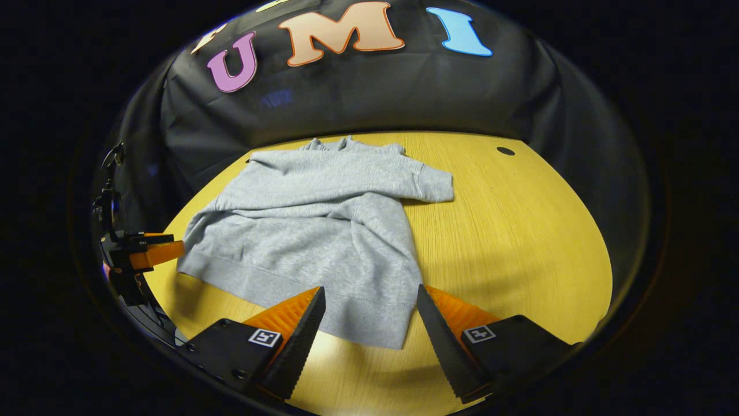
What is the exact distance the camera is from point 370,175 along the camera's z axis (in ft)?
1.01

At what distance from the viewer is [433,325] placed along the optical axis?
0.09m

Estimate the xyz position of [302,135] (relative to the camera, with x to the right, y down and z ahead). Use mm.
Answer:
(-244, -318, 586)

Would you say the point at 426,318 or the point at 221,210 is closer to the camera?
the point at 426,318

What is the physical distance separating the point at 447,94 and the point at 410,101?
12.4cm

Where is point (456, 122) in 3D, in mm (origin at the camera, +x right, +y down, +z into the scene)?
(280, -333, 486)

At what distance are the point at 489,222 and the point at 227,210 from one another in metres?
0.48

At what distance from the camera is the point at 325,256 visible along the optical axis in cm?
22.1

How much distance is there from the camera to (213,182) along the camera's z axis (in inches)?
20.00

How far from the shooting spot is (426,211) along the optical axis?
26.4cm

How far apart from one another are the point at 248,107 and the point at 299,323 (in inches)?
29.89

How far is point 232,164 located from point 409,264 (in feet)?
2.61

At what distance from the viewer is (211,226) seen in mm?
284

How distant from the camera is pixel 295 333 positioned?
2.89 inches

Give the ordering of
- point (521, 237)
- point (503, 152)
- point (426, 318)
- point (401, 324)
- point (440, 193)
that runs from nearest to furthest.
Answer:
1. point (426, 318)
2. point (401, 324)
3. point (521, 237)
4. point (440, 193)
5. point (503, 152)

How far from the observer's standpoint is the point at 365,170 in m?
0.33

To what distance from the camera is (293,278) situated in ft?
0.65

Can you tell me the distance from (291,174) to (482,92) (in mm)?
634

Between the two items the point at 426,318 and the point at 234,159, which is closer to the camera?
the point at 426,318

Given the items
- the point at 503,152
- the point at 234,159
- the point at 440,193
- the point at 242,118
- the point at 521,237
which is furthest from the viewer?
the point at 234,159

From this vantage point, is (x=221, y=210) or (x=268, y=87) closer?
(x=221, y=210)

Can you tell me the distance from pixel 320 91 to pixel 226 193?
1.467 feet

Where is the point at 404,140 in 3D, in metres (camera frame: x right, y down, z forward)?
(0.096, -0.231, 0.481)
